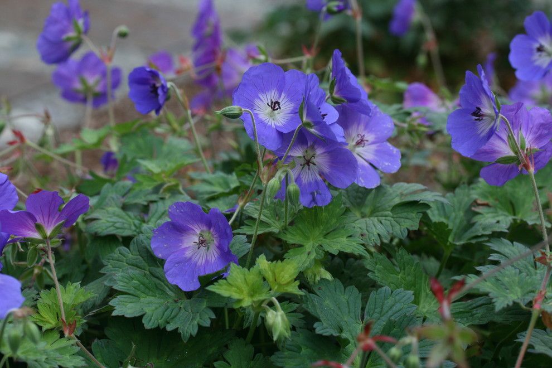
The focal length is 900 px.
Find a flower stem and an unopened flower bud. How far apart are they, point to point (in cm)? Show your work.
Flower stem: at (256, 227), depth ≈ 50.7 cm
Unopened flower bud: at (277, 324), depth ≈ 46.8 cm
Offset across the image ≈ 5.0 cm
Depth offset = 50.7 - 46.8 = 3.9 cm
Straight-line distance = sqrt(offset across the image^2 + depth offset^2) = sqrt(5.0^2 + 3.9^2) = 6.3 cm
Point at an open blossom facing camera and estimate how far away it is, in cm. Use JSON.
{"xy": [473, 115], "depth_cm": 53.1}
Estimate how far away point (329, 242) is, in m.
0.52
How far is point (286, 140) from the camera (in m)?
0.53
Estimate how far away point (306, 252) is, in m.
0.52
